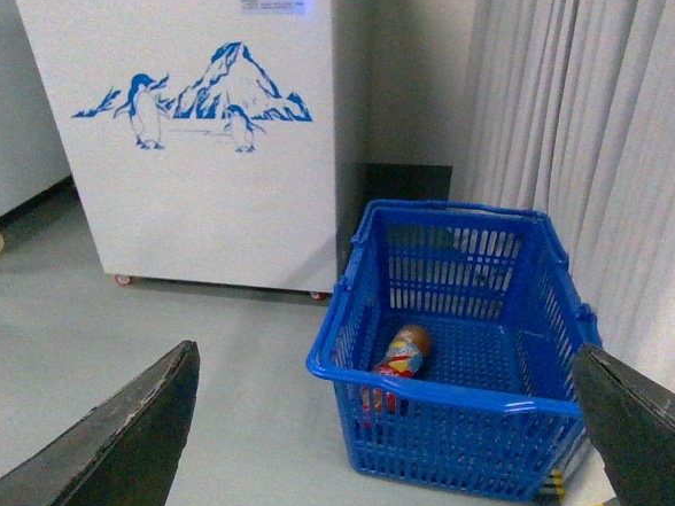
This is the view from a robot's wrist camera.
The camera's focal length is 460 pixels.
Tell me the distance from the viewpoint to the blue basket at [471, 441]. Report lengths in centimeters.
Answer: 54 centimeters
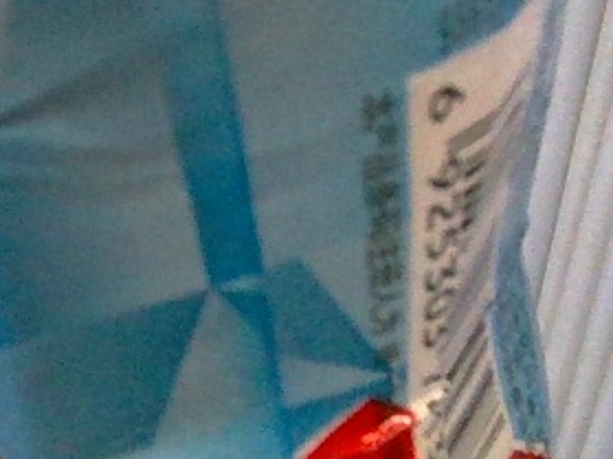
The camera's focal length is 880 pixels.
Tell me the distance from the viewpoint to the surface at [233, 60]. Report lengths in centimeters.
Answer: 6 centimeters
